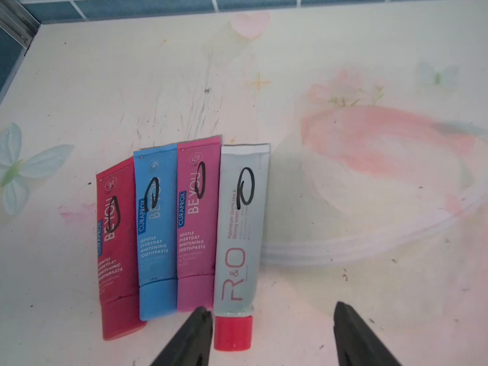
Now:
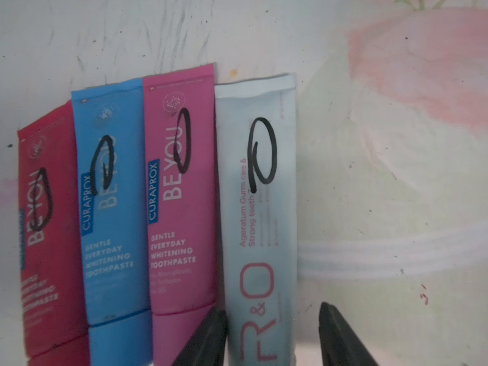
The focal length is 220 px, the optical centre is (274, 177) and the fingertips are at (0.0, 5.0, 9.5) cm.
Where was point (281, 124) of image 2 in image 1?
[259, 172]
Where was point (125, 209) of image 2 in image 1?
[164, 219]
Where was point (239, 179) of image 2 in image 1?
[231, 201]
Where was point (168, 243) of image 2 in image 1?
[190, 237]
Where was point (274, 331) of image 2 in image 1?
[242, 285]
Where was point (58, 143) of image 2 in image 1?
[124, 181]
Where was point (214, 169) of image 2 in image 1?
[217, 196]
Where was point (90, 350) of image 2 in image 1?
[140, 300]
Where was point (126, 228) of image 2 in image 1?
[165, 230]
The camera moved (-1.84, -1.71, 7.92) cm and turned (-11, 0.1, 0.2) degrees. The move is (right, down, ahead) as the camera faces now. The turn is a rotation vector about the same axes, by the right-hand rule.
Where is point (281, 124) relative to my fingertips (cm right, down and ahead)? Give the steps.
Match in image 1: (259, 172)
Lens distortion: small
With the camera's turn undone = (259, 172) rotated by (11, -0.1, -0.2) degrees = (258, 129)
Disparity in x = 258 - 281 = -23 px
Pixels from centre = 258 - 274 = -16 px
Depth = (focal length * move right - pixels from centre * move ahead) / disparity = (220 * (-1.84) - (-16) * 7.92) / (-23) = (-404.8 - (-126.72)) / (-23) = -278.08 / (-23) = 12.1 cm
Right of the camera = (x - centre x) * depth / focal length = (281 - 274) * 12.1 / 220 = 0.4 cm
Down from the camera = (y - centre y) * depth / focal length = (124 - 177) * 12.1 / 220 = -2.9 cm
From the fingertips = (right, down, depth) - fingertips = (0.4, -2.9, 12.1) - (0.0, 5.0, 9.5) = (0.4, -7.9, 2.6) cm
Between the fingers? no
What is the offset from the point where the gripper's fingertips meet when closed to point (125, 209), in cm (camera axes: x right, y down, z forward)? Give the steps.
Match in image 1: (164, 219)
Lens distortion: small
With the camera's turn undone = (164, 219) rotated by (11, -0.1, -0.2) degrees = (166, 177)
Disparity in x = 166 - 125 = 41 px
Pixels from centre = 166 - 274 = -108 px
Depth = (focal length * move right - pixels from centre * move ahead) / disparity = (220 * (-1.84) - (-108) * 7.92) / 41 = (-404.8 - (-855.36)) / 41 = 450.56 / 41 = 11.0 cm
Right of the camera ~ -7.4 cm
Down from the camera ~ 1.4 cm
From the fingertips = (right, down, depth) - fingertips = (-7.4, 1.4, 11.0) - (0.0, 5.0, 9.5) = (-7.4, -3.6, 1.5) cm
Between the fingers? no
